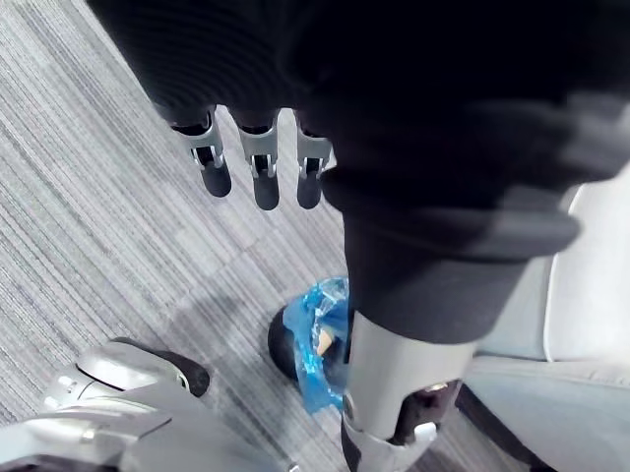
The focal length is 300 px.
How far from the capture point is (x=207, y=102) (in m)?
0.082

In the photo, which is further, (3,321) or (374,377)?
(3,321)

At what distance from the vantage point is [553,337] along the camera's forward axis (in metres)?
0.497

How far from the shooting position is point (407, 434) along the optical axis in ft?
0.296

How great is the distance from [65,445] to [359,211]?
16.9cm

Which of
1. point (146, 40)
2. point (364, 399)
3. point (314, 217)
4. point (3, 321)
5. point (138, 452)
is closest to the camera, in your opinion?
point (146, 40)

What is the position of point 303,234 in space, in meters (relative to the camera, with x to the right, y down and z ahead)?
(-0.044, -0.025, 0.680)

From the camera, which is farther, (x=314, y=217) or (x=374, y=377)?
(x=314, y=217)

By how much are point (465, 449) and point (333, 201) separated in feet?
3.175

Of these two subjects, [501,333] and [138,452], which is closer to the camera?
[138,452]

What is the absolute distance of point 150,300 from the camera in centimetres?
52.8

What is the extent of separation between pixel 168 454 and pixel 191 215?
19.64 inches

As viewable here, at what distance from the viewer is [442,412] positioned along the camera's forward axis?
0.293 feet

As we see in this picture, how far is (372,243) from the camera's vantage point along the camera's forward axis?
65 millimetres

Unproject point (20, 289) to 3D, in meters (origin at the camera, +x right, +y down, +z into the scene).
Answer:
(-0.466, 0.068, 0.456)

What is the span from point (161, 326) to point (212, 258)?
148mm

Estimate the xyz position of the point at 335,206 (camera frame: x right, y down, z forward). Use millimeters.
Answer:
(3, -9, 69)

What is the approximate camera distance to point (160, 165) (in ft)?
1.875

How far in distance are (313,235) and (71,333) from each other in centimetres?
46.5

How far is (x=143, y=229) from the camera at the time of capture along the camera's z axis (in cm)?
54.1

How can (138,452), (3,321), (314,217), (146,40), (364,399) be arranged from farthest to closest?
(314,217), (3,321), (138,452), (364,399), (146,40)

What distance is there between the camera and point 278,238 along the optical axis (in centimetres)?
65.2

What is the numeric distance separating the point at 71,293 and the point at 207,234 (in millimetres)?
230
